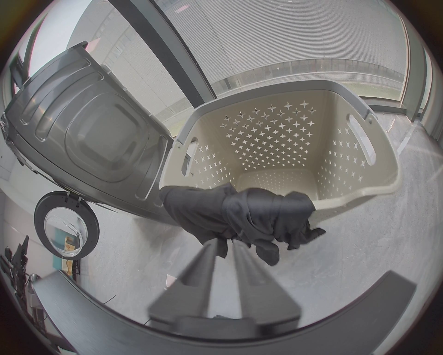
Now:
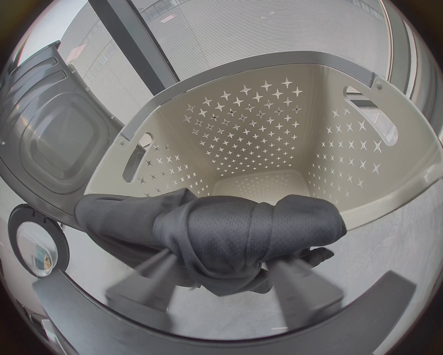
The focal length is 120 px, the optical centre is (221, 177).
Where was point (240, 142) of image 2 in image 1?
[264, 145]
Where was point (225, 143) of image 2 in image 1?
[252, 145]
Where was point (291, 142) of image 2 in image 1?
[305, 147]
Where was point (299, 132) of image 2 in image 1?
[312, 140]
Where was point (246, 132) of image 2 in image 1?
[269, 137]
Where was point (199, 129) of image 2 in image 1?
[232, 134]
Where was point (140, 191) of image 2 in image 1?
[192, 182]
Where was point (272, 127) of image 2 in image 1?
[290, 135]
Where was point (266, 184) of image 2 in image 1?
[282, 179]
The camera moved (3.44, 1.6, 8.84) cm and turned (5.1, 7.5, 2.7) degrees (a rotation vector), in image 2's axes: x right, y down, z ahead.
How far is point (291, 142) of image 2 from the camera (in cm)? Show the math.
Match in image 1: (305, 147)
Lens distortion: too large to triangulate
Depth by eye ≈ 28.1 cm
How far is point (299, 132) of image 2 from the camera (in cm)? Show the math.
Match in image 1: (312, 140)
Lens distortion: too large to triangulate
Depth by eye ≈ 24.8 cm
